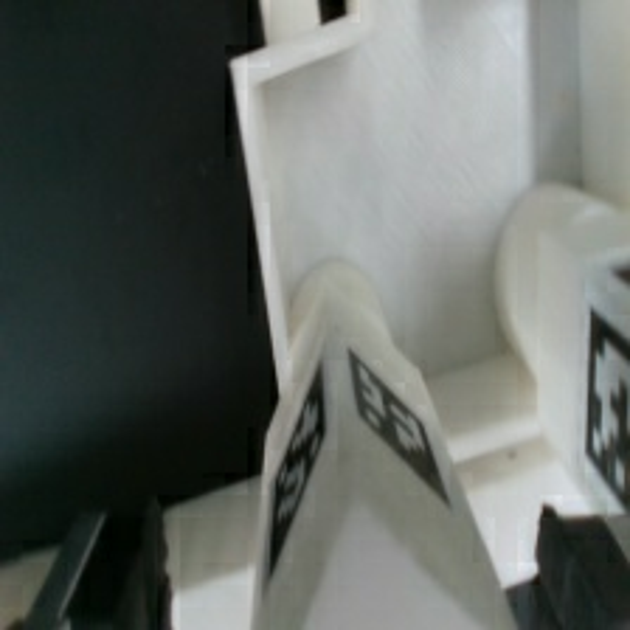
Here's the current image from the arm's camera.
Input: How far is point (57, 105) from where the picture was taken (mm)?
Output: approx. 131 mm
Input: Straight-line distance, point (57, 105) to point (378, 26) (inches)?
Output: approx. 3.7 in
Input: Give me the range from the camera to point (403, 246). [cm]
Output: approx. 14.2 cm
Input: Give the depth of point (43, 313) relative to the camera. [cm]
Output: approx. 14.1 cm
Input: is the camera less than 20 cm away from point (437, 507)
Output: yes
